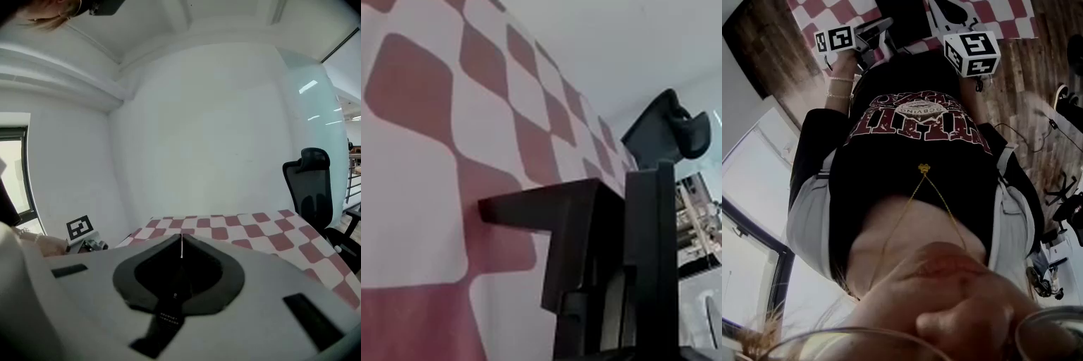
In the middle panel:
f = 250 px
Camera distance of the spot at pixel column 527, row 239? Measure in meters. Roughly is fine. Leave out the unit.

0.20

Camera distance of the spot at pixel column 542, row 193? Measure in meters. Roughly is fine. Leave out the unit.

0.14

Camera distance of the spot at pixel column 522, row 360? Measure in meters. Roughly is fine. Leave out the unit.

0.14

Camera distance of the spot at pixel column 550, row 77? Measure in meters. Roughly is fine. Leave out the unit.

0.42

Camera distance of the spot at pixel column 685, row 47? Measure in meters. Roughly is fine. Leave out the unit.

0.99

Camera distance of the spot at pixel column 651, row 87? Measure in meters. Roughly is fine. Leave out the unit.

1.21

